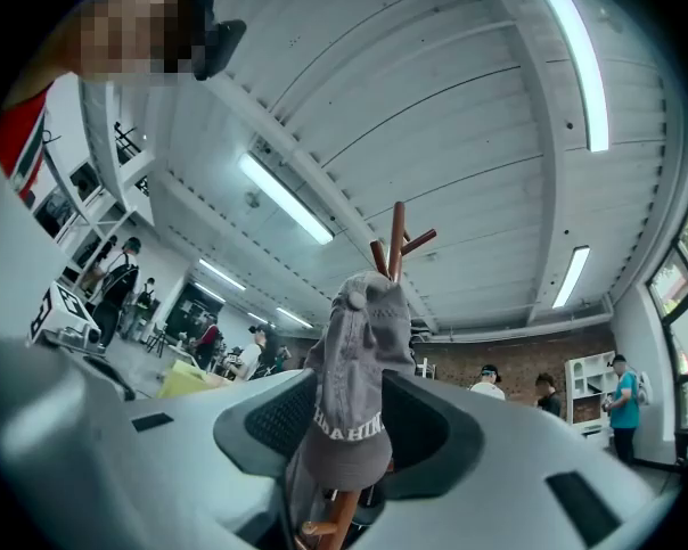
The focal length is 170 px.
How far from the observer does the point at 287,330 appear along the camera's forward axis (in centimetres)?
521.7

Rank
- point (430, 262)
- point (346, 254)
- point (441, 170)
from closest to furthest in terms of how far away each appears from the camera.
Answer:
1. point (441, 170)
2. point (430, 262)
3. point (346, 254)

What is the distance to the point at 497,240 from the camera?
1561mm

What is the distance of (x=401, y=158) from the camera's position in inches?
50.73

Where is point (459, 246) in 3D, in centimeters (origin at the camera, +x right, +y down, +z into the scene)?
(137.8, -35.0, 181.8)

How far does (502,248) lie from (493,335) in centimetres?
205.0

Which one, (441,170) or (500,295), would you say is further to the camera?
(500,295)

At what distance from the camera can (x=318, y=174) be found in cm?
152.1

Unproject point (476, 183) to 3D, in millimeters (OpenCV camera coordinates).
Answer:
(1182, -830, 1217)

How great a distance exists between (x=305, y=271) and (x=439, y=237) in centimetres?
235.1

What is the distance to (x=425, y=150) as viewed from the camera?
1.170m

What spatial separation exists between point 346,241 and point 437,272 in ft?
4.479

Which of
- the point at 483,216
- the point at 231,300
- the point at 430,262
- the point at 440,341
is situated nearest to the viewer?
the point at 483,216

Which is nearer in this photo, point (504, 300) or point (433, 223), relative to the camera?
point (433, 223)

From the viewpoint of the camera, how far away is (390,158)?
4.325 feet

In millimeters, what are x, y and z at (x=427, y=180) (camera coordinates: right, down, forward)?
(753, -864, 1366)

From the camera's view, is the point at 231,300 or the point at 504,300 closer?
the point at 504,300

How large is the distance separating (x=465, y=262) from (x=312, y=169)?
2.113 meters

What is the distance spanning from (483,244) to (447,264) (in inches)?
21.50

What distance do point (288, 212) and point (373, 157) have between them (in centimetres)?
95.7

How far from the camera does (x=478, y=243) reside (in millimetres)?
1678

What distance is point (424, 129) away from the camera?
1.040 meters

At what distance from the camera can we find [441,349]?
3413mm
